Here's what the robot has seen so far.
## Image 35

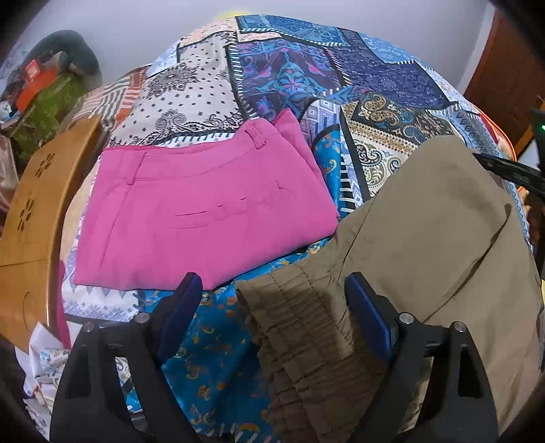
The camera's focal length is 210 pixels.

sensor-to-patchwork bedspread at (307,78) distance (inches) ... 11
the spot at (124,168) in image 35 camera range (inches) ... 8
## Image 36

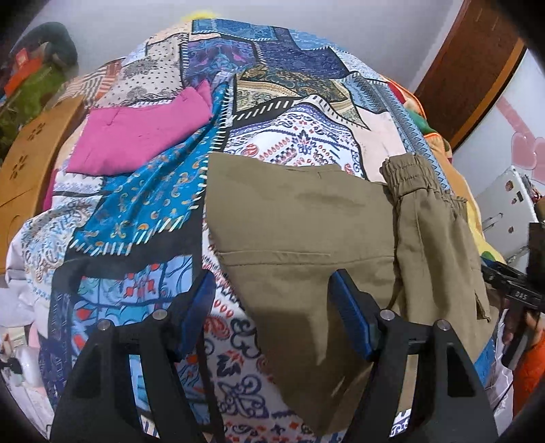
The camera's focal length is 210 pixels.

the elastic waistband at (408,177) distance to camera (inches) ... 6
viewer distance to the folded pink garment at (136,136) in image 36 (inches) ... 10
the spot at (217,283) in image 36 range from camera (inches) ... 4
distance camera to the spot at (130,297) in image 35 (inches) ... 6
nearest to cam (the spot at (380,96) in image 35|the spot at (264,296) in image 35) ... spot at (264,296) in image 35
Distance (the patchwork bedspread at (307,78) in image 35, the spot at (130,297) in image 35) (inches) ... 14
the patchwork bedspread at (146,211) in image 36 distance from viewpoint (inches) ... 7
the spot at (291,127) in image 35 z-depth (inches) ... 8
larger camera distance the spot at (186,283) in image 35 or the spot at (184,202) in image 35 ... spot at (184,202) in image 35
